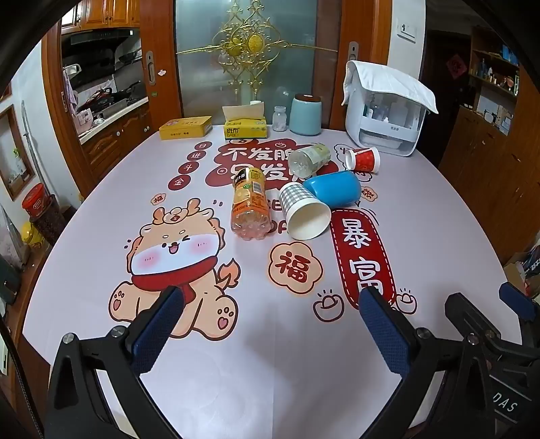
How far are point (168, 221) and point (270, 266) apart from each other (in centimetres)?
21.3

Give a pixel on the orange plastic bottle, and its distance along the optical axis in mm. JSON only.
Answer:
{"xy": [248, 202], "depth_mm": 303}

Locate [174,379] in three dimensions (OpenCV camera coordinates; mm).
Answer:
(-113, 181, 183)

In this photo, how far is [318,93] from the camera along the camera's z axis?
2.157 feet

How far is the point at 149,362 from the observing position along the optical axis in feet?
0.210

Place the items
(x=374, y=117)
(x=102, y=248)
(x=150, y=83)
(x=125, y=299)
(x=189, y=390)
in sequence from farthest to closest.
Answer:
(x=150, y=83) → (x=374, y=117) → (x=102, y=248) → (x=125, y=299) → (x=189, y=390)

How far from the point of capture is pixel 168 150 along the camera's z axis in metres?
0.575

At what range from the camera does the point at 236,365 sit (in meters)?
0.204

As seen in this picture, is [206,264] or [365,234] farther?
[365,234]

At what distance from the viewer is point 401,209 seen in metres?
0.404

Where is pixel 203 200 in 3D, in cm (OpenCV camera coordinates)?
(-13.2, -5.8, 40.2)

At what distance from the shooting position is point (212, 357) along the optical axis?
0.209m

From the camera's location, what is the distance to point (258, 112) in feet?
1.910

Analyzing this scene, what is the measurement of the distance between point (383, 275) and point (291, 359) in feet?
0.630

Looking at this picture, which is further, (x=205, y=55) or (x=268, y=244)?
(x=205, y=55)

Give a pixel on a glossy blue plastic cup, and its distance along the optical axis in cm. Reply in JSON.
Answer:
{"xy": [334, 187], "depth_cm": 35.5}

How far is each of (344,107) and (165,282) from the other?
2.586 ft

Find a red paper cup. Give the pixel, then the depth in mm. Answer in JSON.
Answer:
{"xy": [363, 159], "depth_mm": 459}

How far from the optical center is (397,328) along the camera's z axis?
6.8cm

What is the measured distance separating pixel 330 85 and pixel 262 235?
0.660 m

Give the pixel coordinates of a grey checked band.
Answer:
[296, 195]
